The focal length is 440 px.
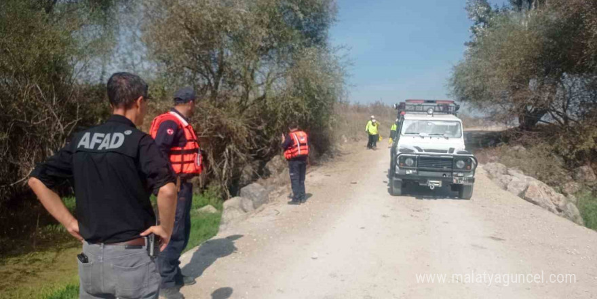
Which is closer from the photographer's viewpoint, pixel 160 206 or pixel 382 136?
pixel 160 206

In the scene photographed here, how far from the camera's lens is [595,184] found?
54.3 ft

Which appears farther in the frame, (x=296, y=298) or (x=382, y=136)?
(x=382, y=136)

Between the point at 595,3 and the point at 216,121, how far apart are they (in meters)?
13.9

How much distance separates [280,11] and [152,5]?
4.37 metres

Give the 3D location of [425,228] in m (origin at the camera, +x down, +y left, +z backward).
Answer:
(1.38, -2.21, -7.66)

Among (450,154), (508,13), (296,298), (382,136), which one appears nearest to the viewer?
(296,298)

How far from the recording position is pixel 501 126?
22484 mm

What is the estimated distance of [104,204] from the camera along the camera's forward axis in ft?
8.41

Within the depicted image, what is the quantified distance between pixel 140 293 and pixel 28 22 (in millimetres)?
10911

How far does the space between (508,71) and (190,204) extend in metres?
18.7

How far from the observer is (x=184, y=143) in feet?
14.9

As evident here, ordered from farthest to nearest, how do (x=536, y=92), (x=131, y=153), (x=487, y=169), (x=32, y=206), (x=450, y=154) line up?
(x=536, y=92)
(x=487, y=169)
(x=32, y=206)
(x=450, y=154)
(x=131, y=153)

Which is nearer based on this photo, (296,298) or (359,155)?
(296,298)

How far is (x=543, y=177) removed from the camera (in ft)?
56.1

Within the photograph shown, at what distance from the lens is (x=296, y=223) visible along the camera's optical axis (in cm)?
805

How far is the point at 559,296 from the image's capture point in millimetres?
4887

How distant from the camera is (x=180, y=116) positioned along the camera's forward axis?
15.1 feet

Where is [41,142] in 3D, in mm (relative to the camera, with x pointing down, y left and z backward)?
(-200, 7204, -12305)

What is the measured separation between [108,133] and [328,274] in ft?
12.0

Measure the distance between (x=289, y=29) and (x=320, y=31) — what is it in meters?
2.45

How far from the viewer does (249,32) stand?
46.9ft

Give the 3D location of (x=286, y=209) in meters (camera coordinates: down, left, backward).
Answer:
(1.27, 0.25, -9.27)
